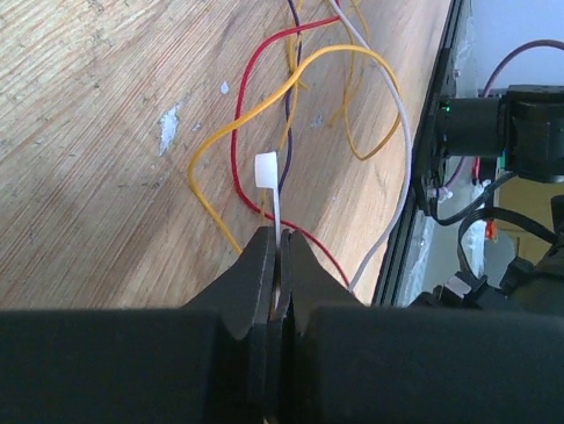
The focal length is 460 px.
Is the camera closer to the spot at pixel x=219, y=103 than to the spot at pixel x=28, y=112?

No

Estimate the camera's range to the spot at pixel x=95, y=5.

0.121 m

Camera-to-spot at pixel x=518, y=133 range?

0.435 m

